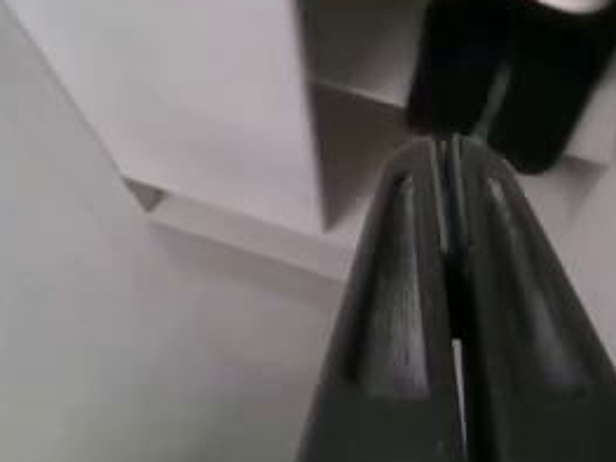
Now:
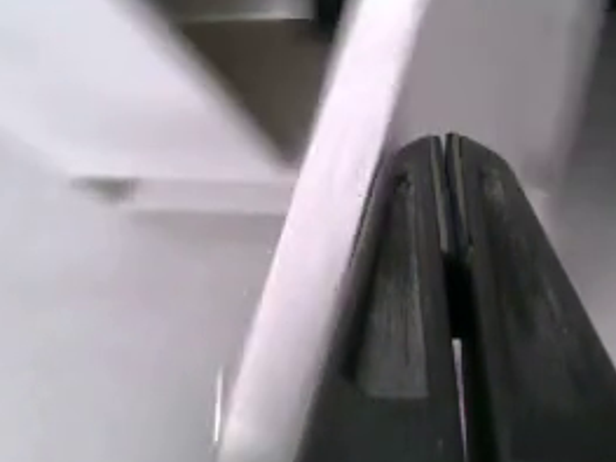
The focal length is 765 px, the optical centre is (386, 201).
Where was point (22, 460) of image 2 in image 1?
out of view
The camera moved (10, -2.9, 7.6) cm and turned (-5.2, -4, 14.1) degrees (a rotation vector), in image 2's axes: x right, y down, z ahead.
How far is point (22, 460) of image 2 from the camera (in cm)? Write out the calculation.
Same point in image 1: out of view, so can't triangulate
Depth by eye ≈ 95.7 cm
